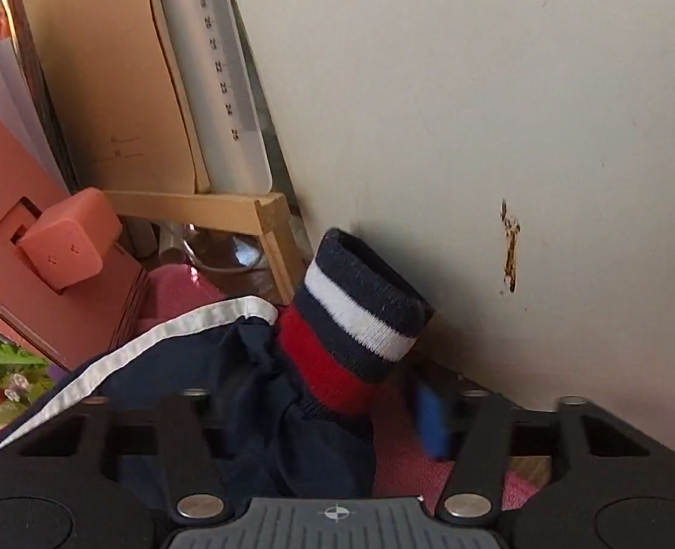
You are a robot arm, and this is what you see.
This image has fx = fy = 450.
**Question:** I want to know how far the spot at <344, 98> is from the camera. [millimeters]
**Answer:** Maybe 150 mm.

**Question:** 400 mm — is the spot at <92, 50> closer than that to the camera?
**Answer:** Yes.

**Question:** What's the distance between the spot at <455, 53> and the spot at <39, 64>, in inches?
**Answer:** They're about 12.9 in apart.

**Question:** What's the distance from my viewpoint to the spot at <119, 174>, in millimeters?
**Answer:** Estimated at 265 mm.

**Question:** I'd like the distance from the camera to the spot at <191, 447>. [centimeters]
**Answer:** The camera is 7.3 cm from the spot at <191, 447>.

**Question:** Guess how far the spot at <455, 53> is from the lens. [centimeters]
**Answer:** About 10.9 cm from the camera.

